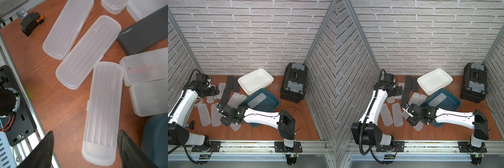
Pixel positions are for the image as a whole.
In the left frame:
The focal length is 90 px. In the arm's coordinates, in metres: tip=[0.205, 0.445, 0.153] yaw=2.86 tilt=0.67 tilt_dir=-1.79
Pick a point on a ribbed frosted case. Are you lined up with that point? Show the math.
Ribbed frosted case: pixel (104, 102)
Spot straight below the gripper: (90, 117)
Offset right in the image ≈ 0.035 m
Offset up in the image ≈ 0.034 m
Image right, in the arm's axes = (cos(yaw), sin(yaw)) = (cos(2.86), sin(2.86)) = (-0.961, 0.278)
Image up, in the arm's axes = (-sin(yaw), cos(yaw)) = (-0.278, -0.961)
Move = offset right * image right + offset up * image up = 0.035 * (-0.961, 0.278) + 0.034 * (-0.278, -0.961) = (-0.043, -0.023) m
New position = tip + move = (0.205, 0.445) + (-0.043, -0.023) = (0.162, 0.422) m
Distance to move = sqrt((-0.043)^2 + (-0.023)^2) = 0.049 m
Lined up (within 0.02 m)? 0.049 >= 0.02, so no
